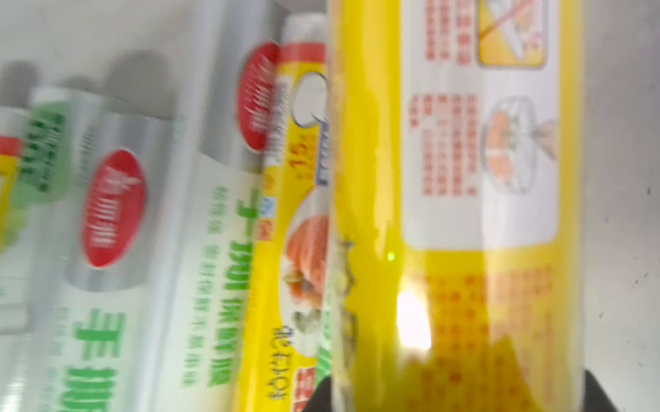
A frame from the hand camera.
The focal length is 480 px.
depth at the yellow roll seen at (x=442, y=1) ... 0.060 m
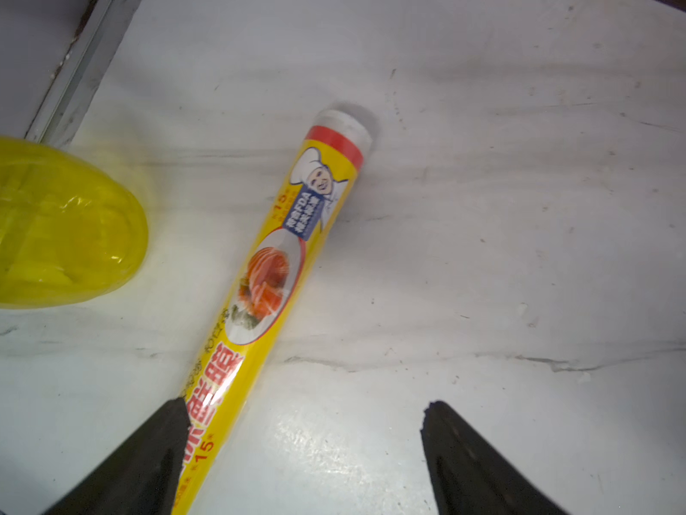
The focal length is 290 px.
depth at the yellow roll seen at (x=260, y=286) ... 0.162 m
